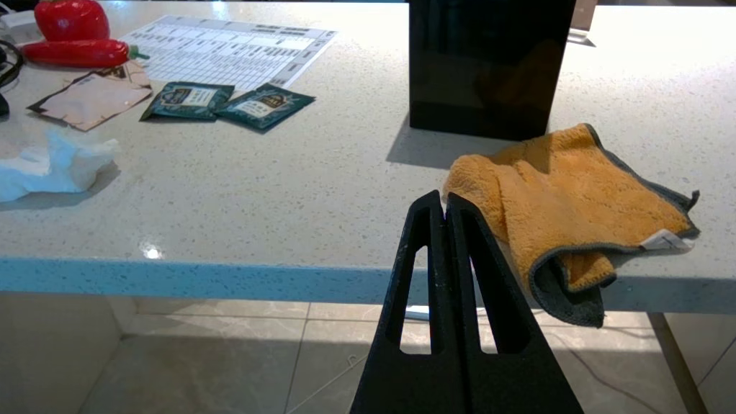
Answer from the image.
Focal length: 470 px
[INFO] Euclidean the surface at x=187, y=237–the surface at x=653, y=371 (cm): 125.3
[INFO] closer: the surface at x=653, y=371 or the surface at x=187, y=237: surface at x=187, y=237
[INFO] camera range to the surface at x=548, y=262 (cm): 29.1
